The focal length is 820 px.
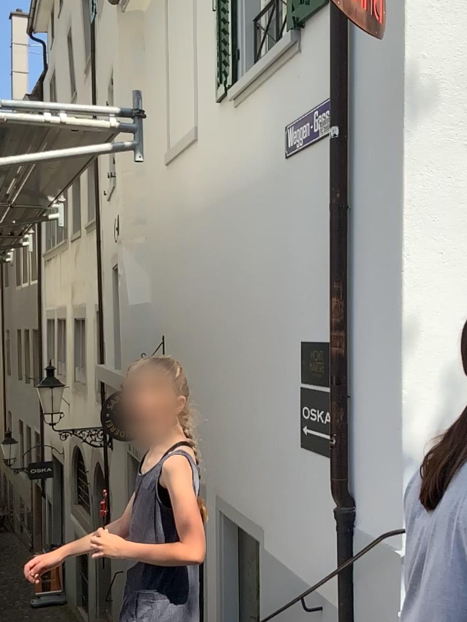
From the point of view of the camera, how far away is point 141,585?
90.4 inches

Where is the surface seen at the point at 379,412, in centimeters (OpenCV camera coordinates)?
(76, 53, 426)

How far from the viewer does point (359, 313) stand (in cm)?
437

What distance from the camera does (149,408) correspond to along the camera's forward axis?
2.32 metres

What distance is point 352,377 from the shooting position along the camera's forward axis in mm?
4459

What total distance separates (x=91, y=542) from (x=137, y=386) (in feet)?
1.65

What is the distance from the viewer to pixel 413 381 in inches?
162

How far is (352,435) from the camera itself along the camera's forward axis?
14.6 ft

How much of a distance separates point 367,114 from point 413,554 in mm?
3230

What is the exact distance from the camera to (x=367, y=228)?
170 inches

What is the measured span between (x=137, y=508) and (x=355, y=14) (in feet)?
9.42

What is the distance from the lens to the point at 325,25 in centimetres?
495

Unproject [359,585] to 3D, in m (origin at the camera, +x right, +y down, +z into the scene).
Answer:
(0.69, 1.50, 4.39)

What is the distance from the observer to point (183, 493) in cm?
230

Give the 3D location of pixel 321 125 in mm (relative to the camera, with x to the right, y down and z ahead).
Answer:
(525, -1101, 4949)
